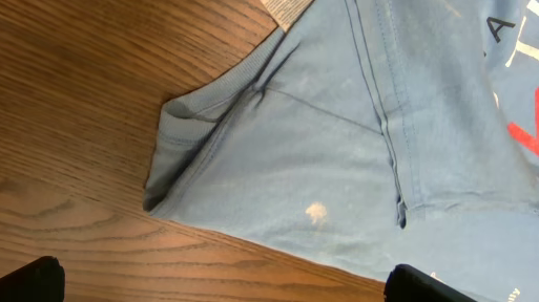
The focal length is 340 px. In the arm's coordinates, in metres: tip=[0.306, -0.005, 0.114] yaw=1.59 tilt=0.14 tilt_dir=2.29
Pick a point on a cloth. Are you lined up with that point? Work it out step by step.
Cloth: at (348, 155)
Where the gripper would land: (204, 141)
Offset right in the picture ≈ 0.092 m
Offset up in the picture ≈ -0.013 m
Picture right, in the arm's axes = (cos(yaw), sin(yaw)) = (cos(1.59), sin(1.59)) = (-0.019, 1.000)
Picture up, in the arm's axes = (-sin(yaw), cos(yaw)) = (-1.000, -0.019)
Move = offset right · picture right + offset up · picture up = 0.092 · (-0.019, 1.000) + (-0.013) · (-1.000, -0.019) = (0.011, 0.092) m
Target = tip + move = (0.306, -0.005) + (0.011, 0.092) = (0.317, 0.087) m
Distance to move = √(0.011² + 0.092²) = 0.093 m
Lined up (within 0.02 m)? 0.093 ≥ 0.02, so no
